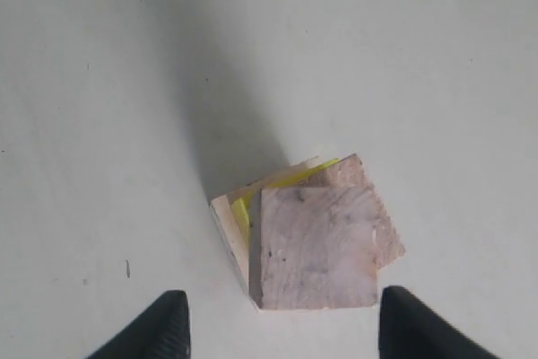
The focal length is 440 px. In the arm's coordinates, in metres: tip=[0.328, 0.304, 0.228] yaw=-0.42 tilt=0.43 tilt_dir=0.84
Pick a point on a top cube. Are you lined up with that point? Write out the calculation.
Top cube: pixel (316, 247)
Going straight down, the gripper lands at: (274, 307)
Gap right in the image ~ 0.014 m
Gap up in the image ~ 0.018 m
Image right, in the arm's axes = (cos(yaw), sin(yaw)) = (cos(-0.42), sin(-0.42)) = (0.913, -0.408)
Image up, in the arm's axes = (-sin(yaw), cos(yaw)) = (0.408, 0.913)
Move = gap right * image right + gap up * image up = 0.014 * (0.913, -0.408) + 0.018 * (0.408, 0.913) = (0.020, 0.011) m
Target = tip + move = (0.328, 0.304) + (0.020, 0.011) = (0.348, 0.315) m
Distance to move = sqrt(0.020**2 + 0.011**2) = 0.023 m
Lined up (within 0.02 m)? 0.023 >= 0.02, so no
